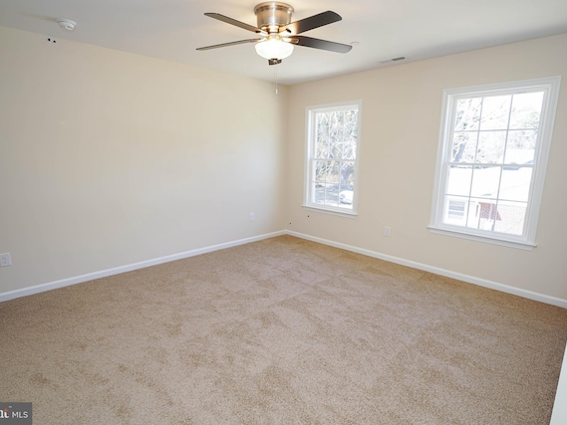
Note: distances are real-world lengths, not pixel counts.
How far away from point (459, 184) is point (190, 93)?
11.3 feet

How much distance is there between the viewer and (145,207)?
12.5 feet

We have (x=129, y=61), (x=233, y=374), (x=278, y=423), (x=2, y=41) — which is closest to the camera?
(x=278, y=423)

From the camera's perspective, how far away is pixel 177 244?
13.7 ft

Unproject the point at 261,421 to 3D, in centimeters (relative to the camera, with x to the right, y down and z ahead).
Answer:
(-12, 113, 168)

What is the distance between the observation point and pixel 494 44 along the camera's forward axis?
9.88ft

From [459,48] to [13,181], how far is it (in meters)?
4.54

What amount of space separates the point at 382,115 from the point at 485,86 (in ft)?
3.80

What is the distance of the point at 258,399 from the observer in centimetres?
182

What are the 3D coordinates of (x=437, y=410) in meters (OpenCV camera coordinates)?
(0.87, 1.12, 1.76)

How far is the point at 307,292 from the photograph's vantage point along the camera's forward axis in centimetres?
326

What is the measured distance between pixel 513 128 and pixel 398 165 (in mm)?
1219

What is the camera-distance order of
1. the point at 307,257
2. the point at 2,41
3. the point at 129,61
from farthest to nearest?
1. the point at 307,257
2. the point at 129,61
3. the point at 2,41

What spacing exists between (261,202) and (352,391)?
353 cm

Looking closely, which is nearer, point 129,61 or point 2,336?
point 2,336

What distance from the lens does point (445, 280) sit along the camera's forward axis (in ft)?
11.8

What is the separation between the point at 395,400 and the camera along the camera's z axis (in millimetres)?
1832

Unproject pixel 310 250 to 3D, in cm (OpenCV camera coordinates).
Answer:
(40, 57, 466)

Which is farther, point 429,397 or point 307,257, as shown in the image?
point 307,257

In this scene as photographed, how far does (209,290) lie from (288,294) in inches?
32.6

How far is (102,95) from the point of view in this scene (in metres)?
3.31

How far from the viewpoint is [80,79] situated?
10.3 feet
